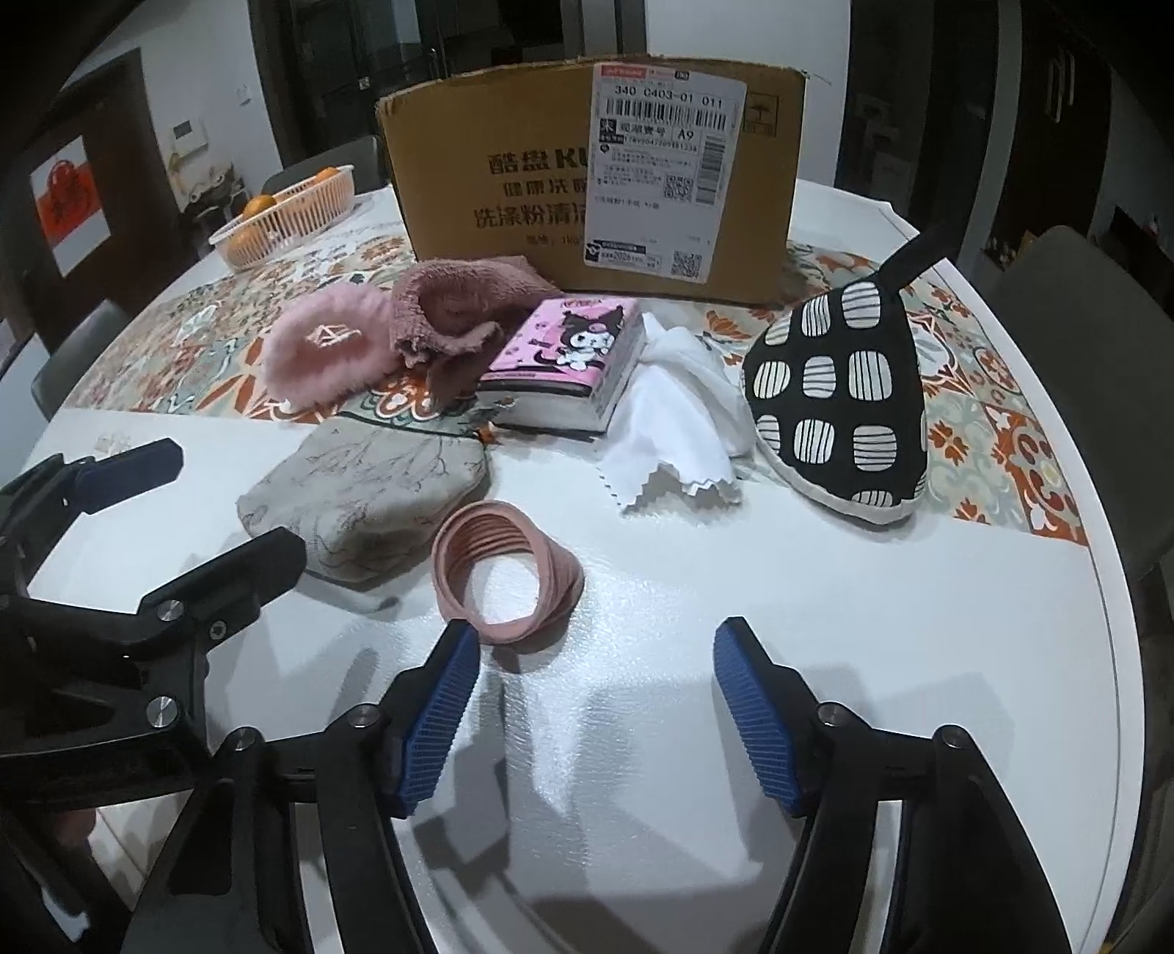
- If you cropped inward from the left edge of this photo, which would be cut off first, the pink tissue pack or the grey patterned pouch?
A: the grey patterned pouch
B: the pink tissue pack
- A
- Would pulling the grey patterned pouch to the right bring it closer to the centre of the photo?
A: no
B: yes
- B
